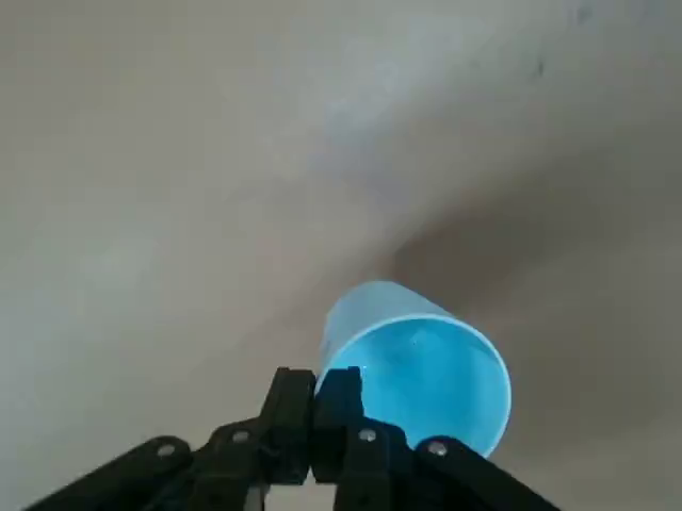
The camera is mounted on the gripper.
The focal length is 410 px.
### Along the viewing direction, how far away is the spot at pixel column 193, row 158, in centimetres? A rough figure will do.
From the lens, the spot at pixel column 193, row 158 is about 31 centimeters away.

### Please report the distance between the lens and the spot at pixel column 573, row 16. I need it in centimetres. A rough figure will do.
The spot at pixel column 573, row 16 has a depth from the camera of 23 centimeters.

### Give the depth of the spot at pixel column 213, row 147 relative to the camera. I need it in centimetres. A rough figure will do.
The depth of the spot at pixel column 213, row 147 is 30 centimeters.

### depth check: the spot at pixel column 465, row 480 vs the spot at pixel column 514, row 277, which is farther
Measured from the camera, the farther of the spot at pixel column 465, row 480 and the spot at pixel column 514, row 277 is the spot at pixel column 514, row 277.

